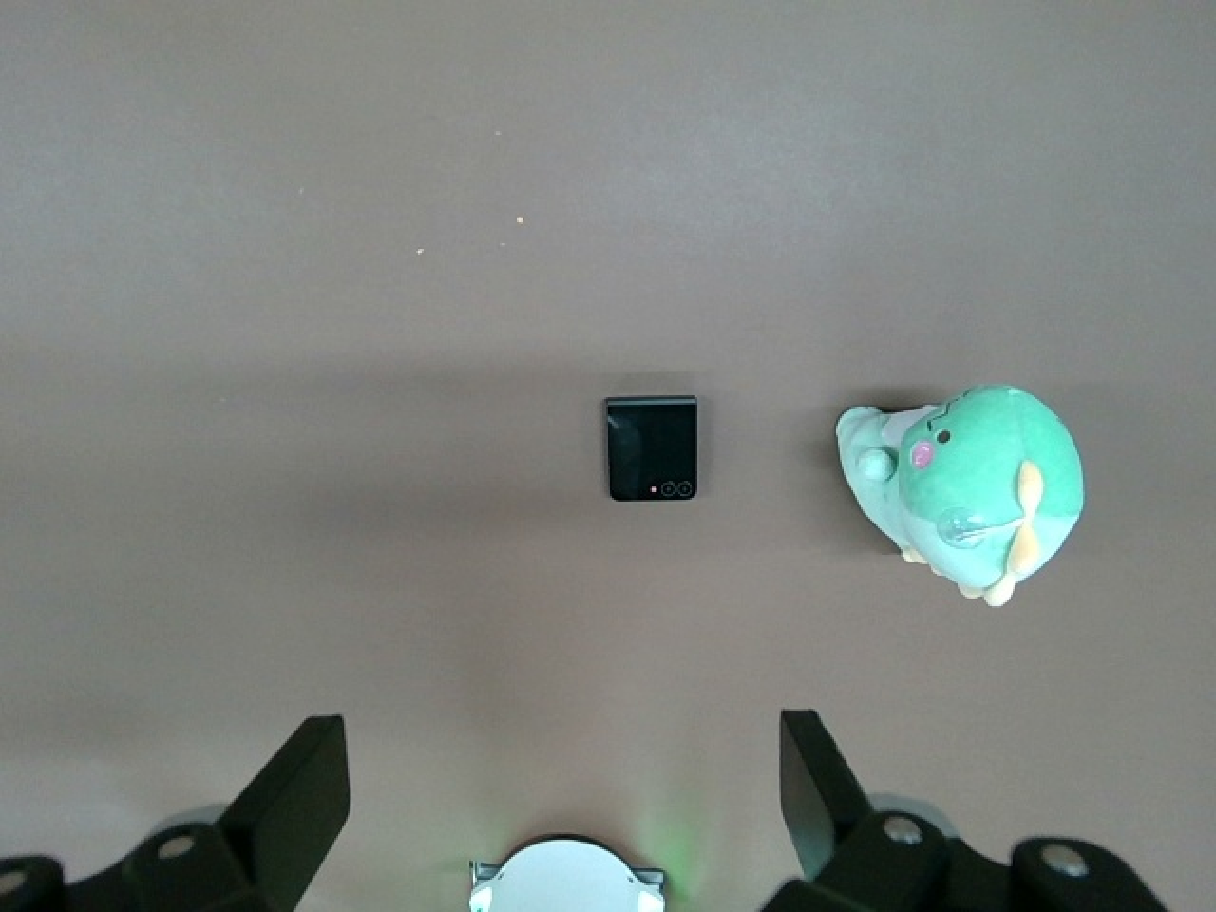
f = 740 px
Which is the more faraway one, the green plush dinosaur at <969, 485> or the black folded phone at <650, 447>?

the black folded phone

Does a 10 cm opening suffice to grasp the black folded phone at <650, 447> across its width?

yes

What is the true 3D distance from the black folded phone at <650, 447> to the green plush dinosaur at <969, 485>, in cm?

24.1 cm

